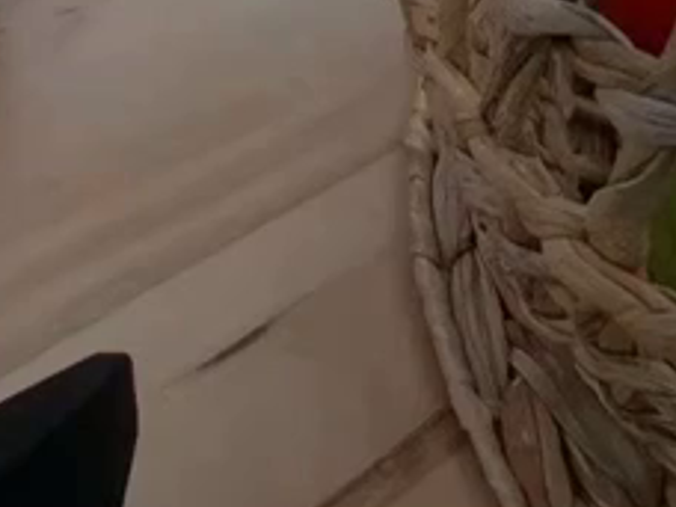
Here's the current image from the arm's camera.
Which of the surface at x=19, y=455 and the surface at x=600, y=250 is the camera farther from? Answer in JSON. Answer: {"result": "surface at x=600, y=250"}
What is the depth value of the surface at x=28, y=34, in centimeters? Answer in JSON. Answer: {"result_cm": 26.6}
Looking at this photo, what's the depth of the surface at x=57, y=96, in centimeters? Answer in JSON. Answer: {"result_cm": 25.2}
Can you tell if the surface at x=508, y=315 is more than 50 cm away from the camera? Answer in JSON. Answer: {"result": false}
